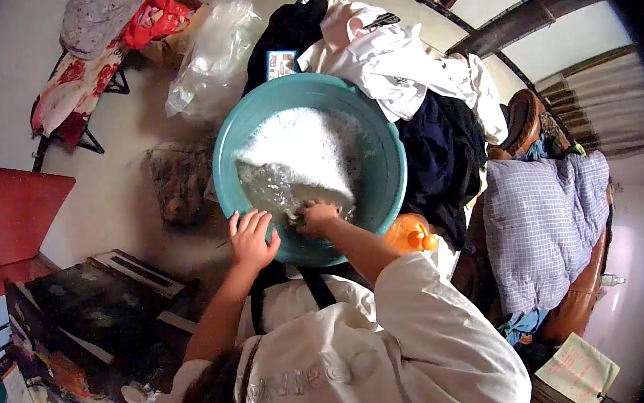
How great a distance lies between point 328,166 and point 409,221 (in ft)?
0.815

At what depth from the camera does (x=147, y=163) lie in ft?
3.276

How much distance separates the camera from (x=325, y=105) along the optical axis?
583 mm

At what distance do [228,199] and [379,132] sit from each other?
1.235 ft

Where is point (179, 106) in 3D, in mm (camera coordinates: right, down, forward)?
(-530, -375, 782)

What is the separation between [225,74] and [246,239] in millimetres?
577

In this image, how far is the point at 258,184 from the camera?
0.560m

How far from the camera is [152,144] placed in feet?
3.462

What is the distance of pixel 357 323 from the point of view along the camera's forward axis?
0.270 m

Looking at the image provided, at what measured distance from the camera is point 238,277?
0.413 meters

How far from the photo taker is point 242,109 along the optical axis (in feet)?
1.568

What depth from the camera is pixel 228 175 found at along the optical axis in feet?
1.600

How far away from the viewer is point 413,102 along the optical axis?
51.6 centimetres

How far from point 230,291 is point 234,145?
12.16 inches

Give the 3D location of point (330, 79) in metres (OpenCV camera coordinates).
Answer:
(0.022, -0.267, 0.496)

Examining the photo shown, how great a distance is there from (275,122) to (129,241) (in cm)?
102.2

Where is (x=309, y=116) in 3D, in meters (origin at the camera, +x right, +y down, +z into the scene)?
(-0.030, -0.219, 0.614)
